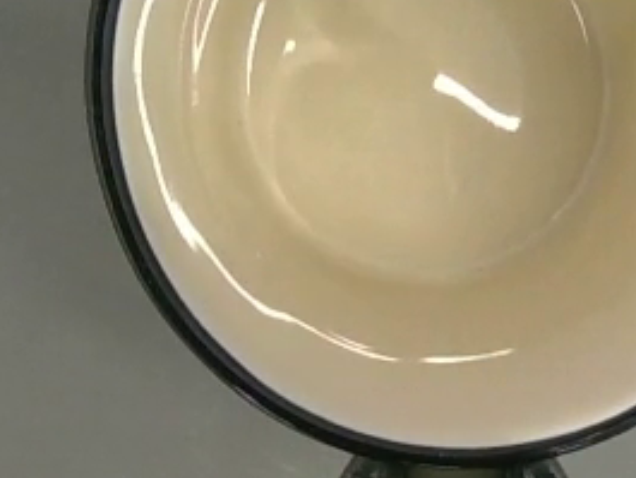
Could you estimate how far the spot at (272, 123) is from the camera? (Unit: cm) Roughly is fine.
14 cm
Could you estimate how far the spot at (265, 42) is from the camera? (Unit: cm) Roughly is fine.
13 cm
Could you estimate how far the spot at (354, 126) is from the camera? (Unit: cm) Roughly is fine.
14 cm
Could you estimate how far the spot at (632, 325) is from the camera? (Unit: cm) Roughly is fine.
12 cm
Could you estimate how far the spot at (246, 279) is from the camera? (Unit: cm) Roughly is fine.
12 cm
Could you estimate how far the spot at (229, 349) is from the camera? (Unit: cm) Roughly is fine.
12 cm
